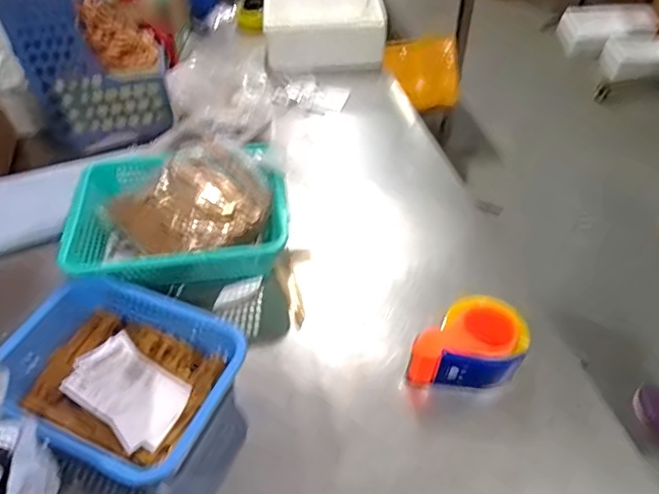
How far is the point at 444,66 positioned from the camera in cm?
181.0

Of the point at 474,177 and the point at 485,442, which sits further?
the point at 474,177

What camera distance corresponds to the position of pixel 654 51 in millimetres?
2290

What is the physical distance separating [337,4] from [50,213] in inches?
33.45

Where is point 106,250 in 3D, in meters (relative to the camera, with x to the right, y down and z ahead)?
(-0.362, 0.006, 0.875)

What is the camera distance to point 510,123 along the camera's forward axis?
2.335 meters

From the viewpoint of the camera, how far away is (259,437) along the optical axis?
0.730 metres

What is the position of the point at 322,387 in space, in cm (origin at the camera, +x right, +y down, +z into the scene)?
(-1.0, 20.1, 76.6)

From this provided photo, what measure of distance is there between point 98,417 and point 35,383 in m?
0.114

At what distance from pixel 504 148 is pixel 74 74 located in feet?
5.589

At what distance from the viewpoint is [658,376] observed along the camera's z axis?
1406 mm

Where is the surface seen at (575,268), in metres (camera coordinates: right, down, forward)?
(0.782, 0.069, 1.691)

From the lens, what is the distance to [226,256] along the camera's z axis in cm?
82.4

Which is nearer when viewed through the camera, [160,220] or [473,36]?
[160,220]

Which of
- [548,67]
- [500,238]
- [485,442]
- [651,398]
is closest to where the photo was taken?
[485,442]

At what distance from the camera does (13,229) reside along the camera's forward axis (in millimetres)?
949

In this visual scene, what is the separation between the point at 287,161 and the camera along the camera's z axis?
116.0cm

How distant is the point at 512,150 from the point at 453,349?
1722 mm

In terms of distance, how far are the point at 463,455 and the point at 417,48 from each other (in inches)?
56.57

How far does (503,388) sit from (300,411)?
0.916 ft

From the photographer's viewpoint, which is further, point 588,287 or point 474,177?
point 474,177

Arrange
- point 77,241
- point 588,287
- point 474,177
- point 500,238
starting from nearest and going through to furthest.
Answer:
1. point 77,241
2. point 588,287
3. point 500,238
4. point 474,177

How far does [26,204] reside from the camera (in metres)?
0.976
